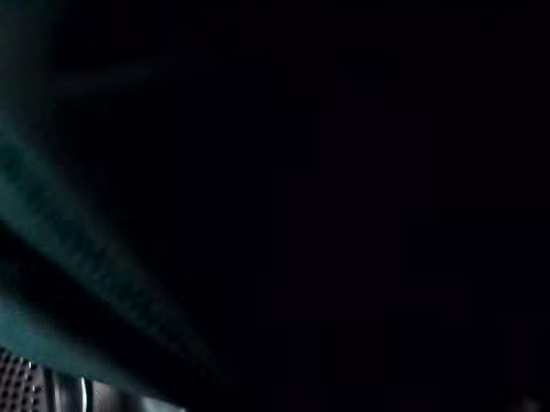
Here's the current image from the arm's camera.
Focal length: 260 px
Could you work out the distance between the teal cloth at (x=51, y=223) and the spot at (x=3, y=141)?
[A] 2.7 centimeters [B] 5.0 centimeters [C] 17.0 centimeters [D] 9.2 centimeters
[A] 2.7 centimeters

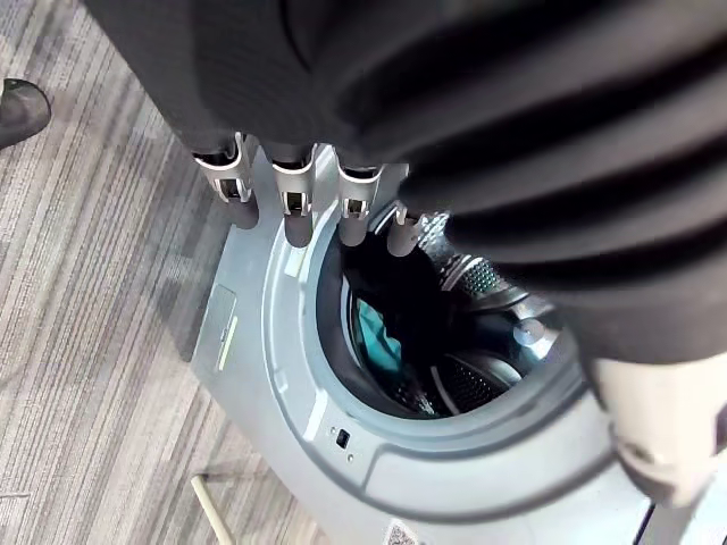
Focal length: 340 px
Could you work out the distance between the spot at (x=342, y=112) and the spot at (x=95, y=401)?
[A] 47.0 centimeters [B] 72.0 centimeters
[B] 72.0 centimeters

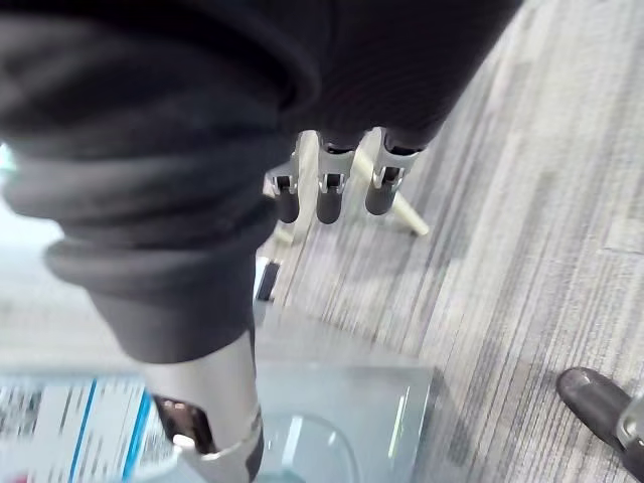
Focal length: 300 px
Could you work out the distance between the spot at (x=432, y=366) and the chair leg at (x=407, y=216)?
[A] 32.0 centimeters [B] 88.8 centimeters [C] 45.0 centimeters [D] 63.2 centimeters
[A] 32.0 centimeters

